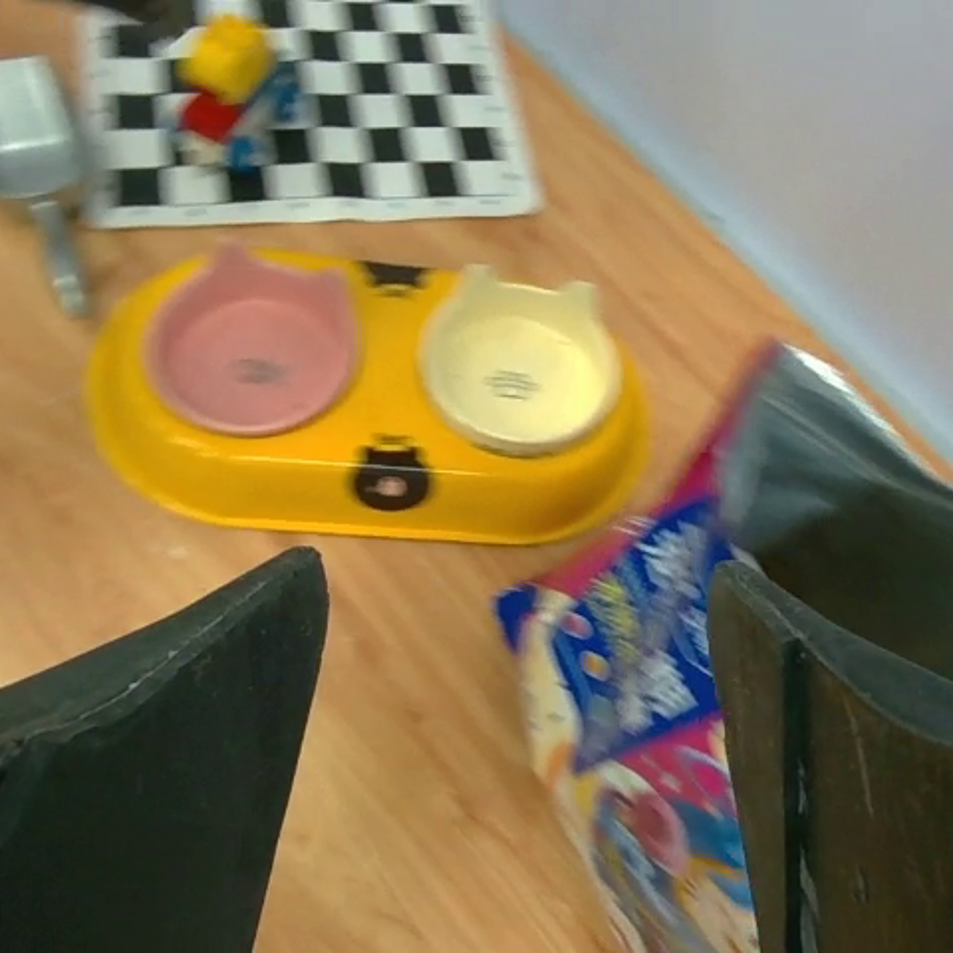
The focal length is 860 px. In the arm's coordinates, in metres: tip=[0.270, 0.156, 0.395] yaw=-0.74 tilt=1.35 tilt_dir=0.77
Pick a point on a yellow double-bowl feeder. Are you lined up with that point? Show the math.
Yellow double-bowl feeder: at (336, 396)
Going straight down, the gripper lands at: (377, 796)
Error right in the image ≈ -0.048 m
Error up in the image ≈ 0.231 m
Image right, in the arm's axes = (cos(yaw), sin(yaw)) = (cos(-0.74), sin(-0.74)) = (0.738, -0.674)
Image up, in the arm's axes = (-sin(yaw), cos(yaw)) = (0.674, 0.738)
Move = error right · image right + error up · image up = -0.048 · (0.738, -0.674) + 0.231 · (0.674, 0.738) = (0.120, 0.203) m
Goal = tip + move = (0.270, 0.156) + (0.120, 0.203) = (0.390, 0.359) m
Length of the move = √(0.120² + 0.203²) = 0.236 m
Lined up (within 0.02 m)? 0.236 ≥ 0.02, so no
